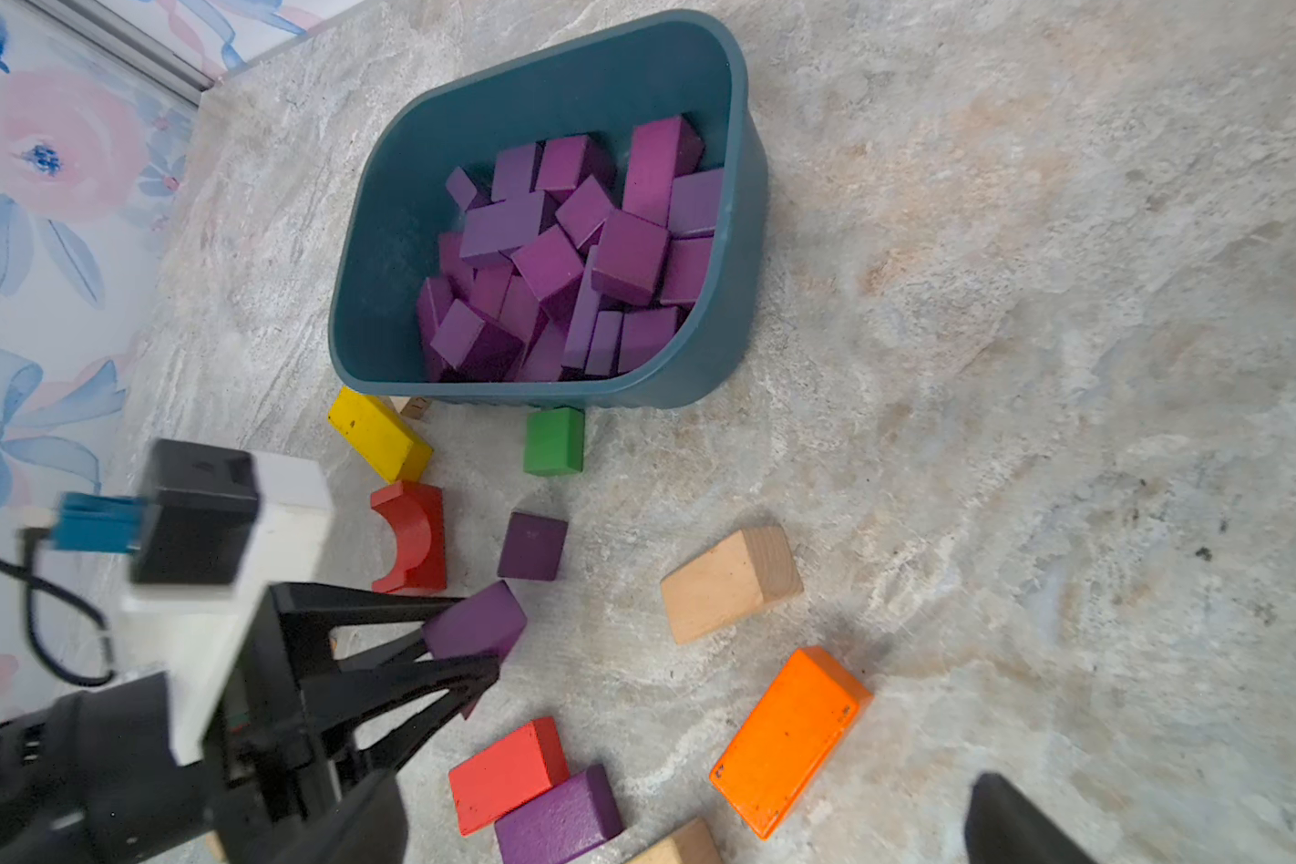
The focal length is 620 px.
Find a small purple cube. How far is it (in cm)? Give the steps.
Position in the image: (570, 818)
Edges: (501, 855), (613, 796)
Apparent size = √((613 − 501)² + (855 − 796)²) = 127 px
Actual size ≈ 6.3 cm
Distance from the camera = focal length × actual size ÷ apparent size = 620 × 6.3 ÷ 127 = 30.8 cm
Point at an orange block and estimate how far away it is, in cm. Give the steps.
Position in the image: (814, 701)
Edges: (734, 808), (840, 665)
Apparent size = √((840 − 734)² + (808 − 665)²) = 178 px
Actual size ≈ 6.7 cm
Distance from the camera = focal length × actual size ÷ apparent size = 620 × 6.7 ÷ 178 = 23.3 cm
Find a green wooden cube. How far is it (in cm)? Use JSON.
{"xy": [552, 427], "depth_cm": 33.7}
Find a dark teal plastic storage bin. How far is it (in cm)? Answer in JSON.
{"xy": [656, 66], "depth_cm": 28.5}
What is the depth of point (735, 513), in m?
0.295
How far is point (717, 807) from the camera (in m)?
0.273
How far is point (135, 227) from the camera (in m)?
0.666
